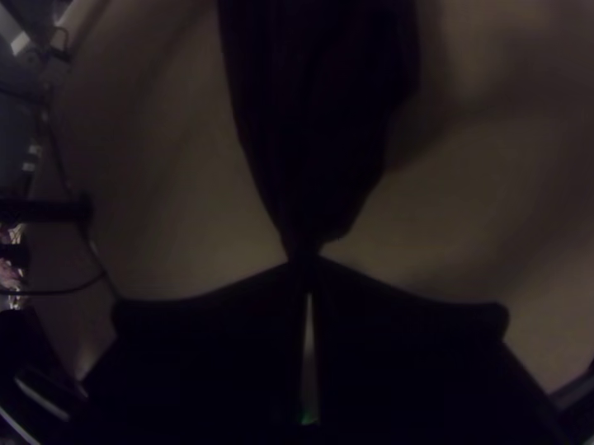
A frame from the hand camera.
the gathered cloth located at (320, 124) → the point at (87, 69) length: 456 mm
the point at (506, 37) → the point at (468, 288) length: 237 mm
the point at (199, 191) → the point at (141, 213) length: 89 mm
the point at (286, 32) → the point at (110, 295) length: 370 mm
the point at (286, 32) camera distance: 181 mm
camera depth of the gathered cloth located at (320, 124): 175 mm
